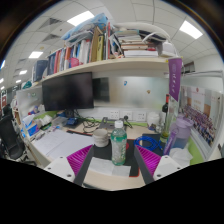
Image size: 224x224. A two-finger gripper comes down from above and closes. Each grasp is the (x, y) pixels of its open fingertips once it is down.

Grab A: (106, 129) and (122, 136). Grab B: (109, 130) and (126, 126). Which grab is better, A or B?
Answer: B

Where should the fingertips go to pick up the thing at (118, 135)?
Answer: [[108, 130], [129, 130]]

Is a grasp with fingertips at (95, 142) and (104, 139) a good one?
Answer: No

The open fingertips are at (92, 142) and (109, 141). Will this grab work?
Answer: No

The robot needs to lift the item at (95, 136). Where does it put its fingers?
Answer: [[93, 140], [109, 138]]

